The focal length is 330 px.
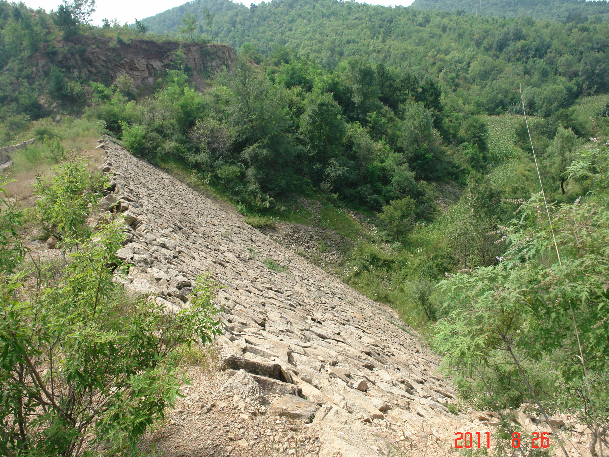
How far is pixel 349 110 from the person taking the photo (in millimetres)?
32010

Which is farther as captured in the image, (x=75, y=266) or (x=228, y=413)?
(x=228, y=413)

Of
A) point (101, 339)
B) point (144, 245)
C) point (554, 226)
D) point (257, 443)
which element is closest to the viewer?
point (101, 339)

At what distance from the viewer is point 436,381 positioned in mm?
6656

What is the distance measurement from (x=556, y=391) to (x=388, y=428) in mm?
2100

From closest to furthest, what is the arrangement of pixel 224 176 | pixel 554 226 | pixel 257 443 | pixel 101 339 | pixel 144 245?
pixel 101 339
pixel 257 443
pixel 554 226
pixel 144 245
pixel 224 176

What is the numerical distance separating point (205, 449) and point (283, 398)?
0.91 metres

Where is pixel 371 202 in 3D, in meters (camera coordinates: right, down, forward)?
(4.51, -1.76, 22.18)

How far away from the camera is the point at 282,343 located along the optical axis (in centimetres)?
484

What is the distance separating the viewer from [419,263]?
16.8 m

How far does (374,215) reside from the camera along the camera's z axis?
21.9 meters

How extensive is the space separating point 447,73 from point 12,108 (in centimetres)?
7033

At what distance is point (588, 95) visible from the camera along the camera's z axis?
6133 cm

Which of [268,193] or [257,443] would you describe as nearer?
[257,443]

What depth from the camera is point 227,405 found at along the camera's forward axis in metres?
3.15

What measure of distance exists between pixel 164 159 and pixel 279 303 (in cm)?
1452

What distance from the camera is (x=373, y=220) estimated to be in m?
21.2

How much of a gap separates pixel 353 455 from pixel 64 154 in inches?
558

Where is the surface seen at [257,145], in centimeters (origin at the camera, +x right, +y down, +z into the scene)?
(-276, -491, 1944)

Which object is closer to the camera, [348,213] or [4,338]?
[4,338]

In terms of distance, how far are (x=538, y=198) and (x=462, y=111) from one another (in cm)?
5489

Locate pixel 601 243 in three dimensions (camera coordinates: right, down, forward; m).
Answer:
(2.75, 0.14, 3.04)

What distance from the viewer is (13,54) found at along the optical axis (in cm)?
2982
